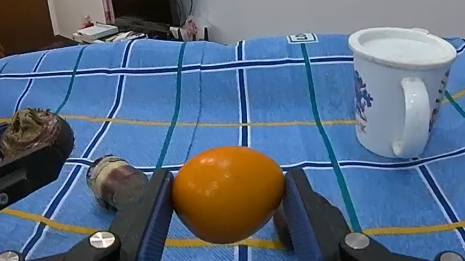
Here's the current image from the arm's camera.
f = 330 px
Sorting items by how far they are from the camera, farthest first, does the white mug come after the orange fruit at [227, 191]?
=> no
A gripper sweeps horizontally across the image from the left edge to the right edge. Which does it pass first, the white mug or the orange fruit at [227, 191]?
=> the orange fruit
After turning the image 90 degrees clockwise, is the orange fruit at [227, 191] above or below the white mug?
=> above
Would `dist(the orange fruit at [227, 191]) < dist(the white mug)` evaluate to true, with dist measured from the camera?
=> yes
